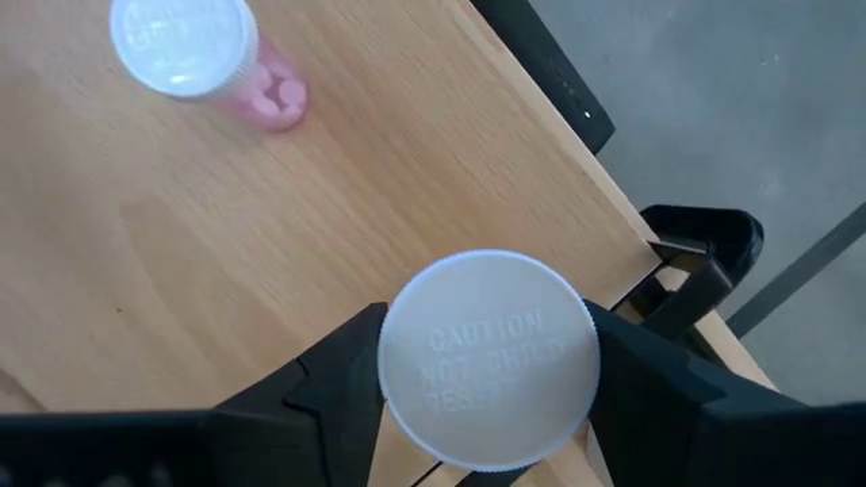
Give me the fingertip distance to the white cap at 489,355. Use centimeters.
approx 2.1 centimeters
